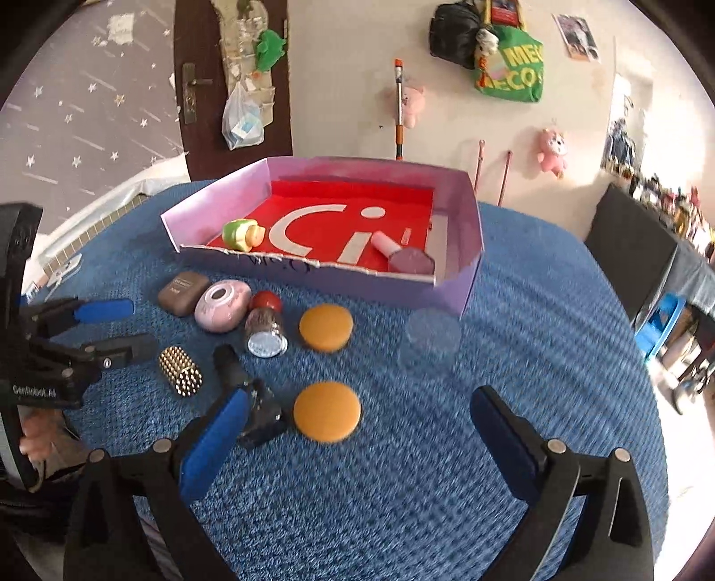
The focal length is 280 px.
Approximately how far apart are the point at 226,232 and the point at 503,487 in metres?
0.33

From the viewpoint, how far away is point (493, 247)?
302mm

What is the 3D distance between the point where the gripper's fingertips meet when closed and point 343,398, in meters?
0.03

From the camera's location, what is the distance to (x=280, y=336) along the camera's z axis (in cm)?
18.1

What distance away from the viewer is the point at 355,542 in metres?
0.10

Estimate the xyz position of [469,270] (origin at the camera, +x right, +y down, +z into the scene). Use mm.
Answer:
(78, -28, 179)

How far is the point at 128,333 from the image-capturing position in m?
0.20

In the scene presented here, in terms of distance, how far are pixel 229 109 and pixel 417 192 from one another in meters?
0.98

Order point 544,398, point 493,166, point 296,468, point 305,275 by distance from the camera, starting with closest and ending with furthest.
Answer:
point 296,468 → point 544,398 → point 305,275 → point 493,166

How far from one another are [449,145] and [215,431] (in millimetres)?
1456

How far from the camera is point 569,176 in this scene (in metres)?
0.97

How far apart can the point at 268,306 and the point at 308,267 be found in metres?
0.04

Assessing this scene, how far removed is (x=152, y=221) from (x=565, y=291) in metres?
0.66

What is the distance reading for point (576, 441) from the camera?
129 mm

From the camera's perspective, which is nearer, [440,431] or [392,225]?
[440,431]

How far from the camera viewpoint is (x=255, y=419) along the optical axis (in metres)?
0.14

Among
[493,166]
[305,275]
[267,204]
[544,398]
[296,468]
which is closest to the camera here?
[296,468]

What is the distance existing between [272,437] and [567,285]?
1.085 feet

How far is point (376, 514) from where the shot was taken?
0.375 ft

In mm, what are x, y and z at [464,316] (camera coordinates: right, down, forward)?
(88, 5, 216)

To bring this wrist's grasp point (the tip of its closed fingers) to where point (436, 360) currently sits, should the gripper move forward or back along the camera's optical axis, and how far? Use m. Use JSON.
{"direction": "forward", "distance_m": 0.038}

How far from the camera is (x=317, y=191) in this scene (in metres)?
0.39

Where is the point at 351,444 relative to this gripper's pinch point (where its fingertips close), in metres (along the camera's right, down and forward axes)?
(-0.005, 0.040, 0.015)

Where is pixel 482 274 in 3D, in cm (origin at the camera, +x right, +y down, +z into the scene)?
(12.8, -3.7, 25.9)

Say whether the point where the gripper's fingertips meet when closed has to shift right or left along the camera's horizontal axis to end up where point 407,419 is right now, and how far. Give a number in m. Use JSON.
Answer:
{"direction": "right", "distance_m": 0.029}

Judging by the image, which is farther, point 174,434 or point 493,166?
point 493,166
